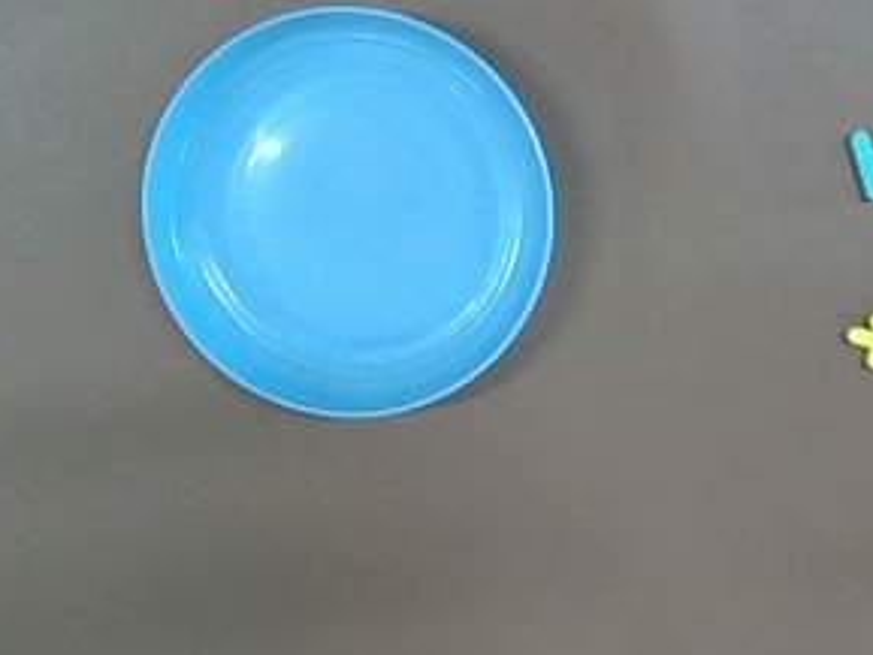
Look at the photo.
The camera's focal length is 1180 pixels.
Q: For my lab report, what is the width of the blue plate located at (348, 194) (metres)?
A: 0.195 metres
